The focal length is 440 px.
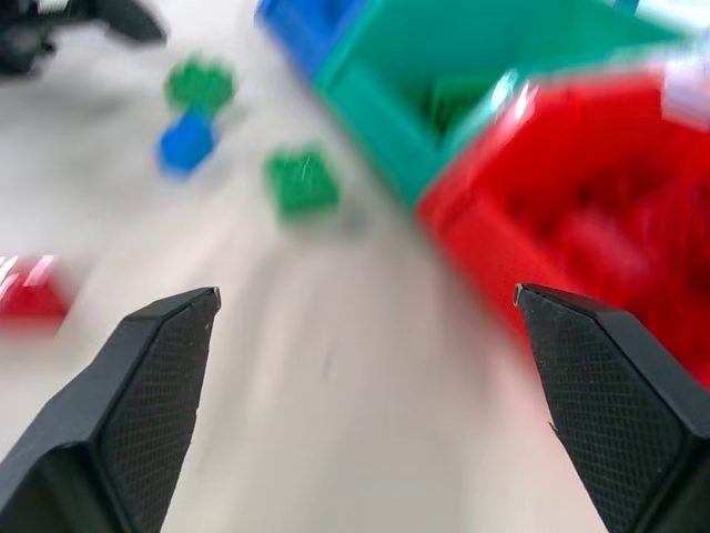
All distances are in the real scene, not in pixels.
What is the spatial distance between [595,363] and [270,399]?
0.384 ft

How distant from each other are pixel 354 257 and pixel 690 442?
0.163 m

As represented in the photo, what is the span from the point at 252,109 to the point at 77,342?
18.6cm

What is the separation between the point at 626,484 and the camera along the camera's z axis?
0.066 metres

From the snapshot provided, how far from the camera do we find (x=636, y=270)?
0.524 feet

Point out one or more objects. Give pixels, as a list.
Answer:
- red bin (578,211)

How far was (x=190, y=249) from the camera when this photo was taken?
20.8cm

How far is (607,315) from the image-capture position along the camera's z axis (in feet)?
0.249

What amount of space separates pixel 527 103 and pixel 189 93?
0.208 meters

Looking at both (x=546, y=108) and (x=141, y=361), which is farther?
(x=546, y=108)

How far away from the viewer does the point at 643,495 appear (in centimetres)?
6.2

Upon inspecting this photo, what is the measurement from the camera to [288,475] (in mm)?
143

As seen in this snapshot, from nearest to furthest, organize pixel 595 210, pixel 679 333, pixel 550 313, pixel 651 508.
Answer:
pixel 651 508
pixel 550 313
pixel 679 333
pixel 595 210

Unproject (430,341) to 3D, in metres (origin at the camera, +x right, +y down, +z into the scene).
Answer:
(0.035, 0.032, 0.182)

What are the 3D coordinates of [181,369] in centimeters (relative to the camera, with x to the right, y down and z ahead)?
(-3.0, 1.9, 8.0)

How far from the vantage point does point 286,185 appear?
8.51 inches

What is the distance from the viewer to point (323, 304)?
19.2cm

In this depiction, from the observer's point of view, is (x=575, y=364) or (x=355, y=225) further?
(x=355, y=225)
